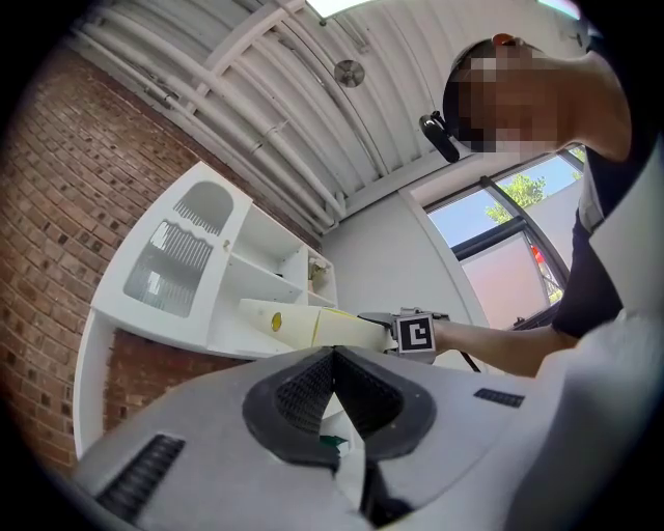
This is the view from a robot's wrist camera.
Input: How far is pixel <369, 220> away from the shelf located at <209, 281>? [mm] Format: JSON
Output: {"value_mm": 1616}
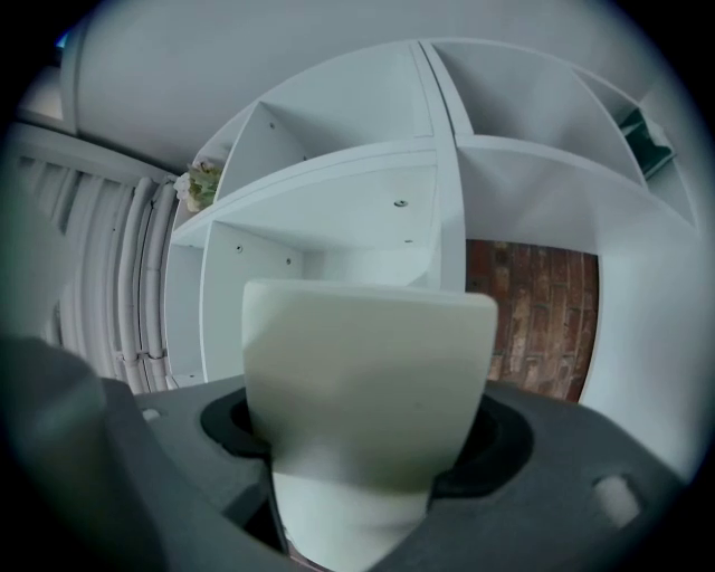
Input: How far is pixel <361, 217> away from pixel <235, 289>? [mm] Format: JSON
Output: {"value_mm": 251}
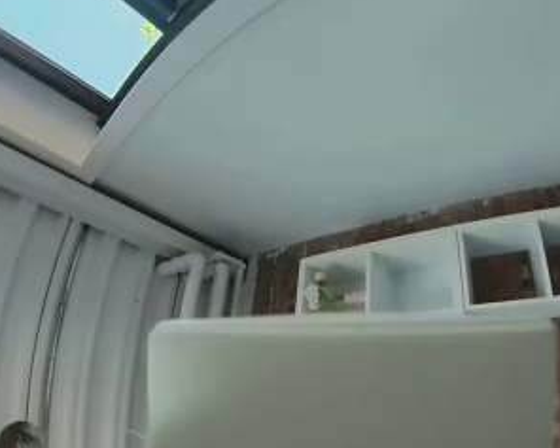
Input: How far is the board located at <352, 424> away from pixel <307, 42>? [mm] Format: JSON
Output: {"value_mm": 986}
